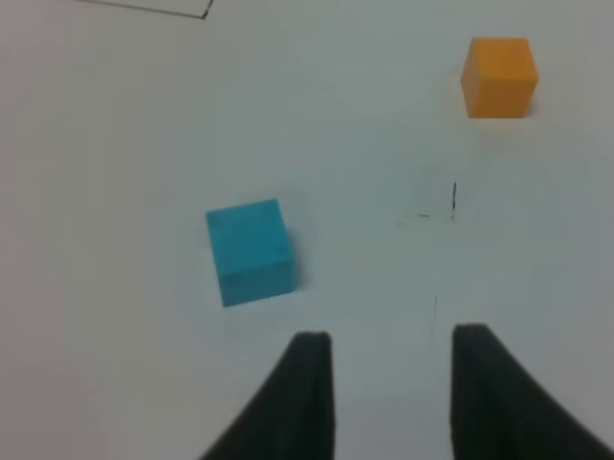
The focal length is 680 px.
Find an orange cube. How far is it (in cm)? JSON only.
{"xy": [499, 78], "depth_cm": 45.0}
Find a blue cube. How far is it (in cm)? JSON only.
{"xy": [250, 250], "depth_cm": 36.1}
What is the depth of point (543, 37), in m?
0.542
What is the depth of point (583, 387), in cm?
36.7
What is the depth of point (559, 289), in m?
0.403
